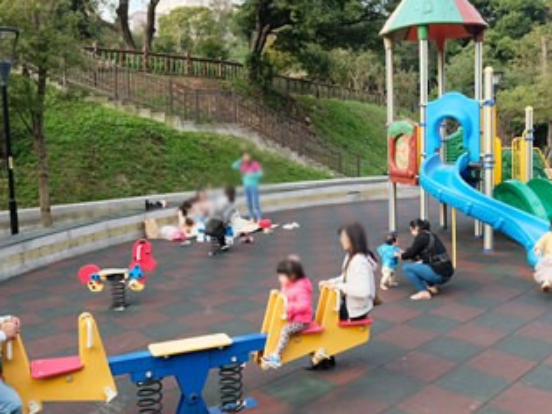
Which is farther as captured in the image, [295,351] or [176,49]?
[176,49]

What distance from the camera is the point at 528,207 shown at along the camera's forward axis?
10.3 meters

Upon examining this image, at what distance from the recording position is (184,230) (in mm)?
3171

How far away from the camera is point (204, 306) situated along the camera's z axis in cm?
782

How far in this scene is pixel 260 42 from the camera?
26.0 m

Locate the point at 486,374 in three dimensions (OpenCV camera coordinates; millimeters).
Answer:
(2063, 1629, 5358)

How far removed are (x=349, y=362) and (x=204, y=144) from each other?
4.08 meters

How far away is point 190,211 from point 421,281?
21.0 ft

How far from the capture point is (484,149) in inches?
399

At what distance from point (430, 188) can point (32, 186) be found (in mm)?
12424

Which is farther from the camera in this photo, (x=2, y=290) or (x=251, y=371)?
(x=2, y=290)

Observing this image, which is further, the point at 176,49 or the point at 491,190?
the point at 176,49

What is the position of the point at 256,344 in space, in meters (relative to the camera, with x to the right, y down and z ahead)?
(-0.15, 1.16, 4.84)

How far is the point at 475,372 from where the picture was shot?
17.7 ft

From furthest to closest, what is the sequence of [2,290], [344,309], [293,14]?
[293,14], [2,290], [344,309]

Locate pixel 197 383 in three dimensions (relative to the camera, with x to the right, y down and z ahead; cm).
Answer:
(-62, 142, 469)

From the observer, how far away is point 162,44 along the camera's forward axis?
44.1 m

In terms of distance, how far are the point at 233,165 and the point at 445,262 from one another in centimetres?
663

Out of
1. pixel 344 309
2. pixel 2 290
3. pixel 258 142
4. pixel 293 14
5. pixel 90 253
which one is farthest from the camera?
pixel 293 14

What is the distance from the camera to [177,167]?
2.95 meters

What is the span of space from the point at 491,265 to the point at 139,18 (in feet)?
155

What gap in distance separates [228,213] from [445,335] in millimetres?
5230

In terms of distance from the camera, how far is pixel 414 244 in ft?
25.0
